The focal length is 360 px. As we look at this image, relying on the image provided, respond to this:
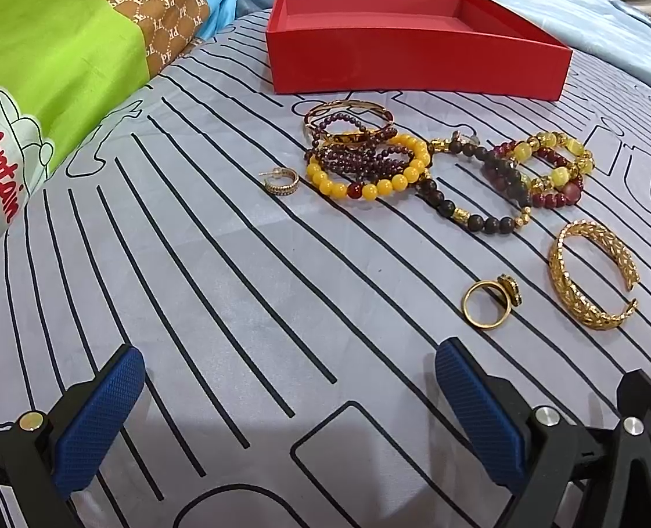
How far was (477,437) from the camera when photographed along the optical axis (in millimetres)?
84

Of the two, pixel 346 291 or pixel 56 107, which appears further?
pixel 56 107

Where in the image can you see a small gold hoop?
[281,181]

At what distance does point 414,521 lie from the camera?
0.090m

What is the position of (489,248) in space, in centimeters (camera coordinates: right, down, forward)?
(7.6, -0.6, 15.3)

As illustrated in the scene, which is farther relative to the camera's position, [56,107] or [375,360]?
[56,107]

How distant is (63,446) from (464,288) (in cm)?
14.7

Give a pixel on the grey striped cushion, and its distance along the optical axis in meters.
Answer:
(183,303), 0.139 meters

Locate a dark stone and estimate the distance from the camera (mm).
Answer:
(491, 303), 137 mm

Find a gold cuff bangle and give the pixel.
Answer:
[592, 283]

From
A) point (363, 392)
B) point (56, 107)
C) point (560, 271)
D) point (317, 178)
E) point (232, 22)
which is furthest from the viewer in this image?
point (232, 22)

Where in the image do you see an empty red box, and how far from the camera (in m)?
[415,62], 0.215 m

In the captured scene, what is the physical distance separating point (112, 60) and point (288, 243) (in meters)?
0.244

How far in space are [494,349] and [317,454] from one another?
0.076 m

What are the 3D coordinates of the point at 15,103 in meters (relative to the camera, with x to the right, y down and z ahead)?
(-0.237, -0.122, 0.177)

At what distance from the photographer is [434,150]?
0.191 meters

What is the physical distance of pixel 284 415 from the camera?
114mm

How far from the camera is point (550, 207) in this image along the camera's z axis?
0.166m

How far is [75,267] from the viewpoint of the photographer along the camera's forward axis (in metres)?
0.148

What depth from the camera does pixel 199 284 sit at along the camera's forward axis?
0.144 metres

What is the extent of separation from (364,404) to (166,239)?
115 millimetres

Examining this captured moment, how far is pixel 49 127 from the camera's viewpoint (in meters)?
0.203
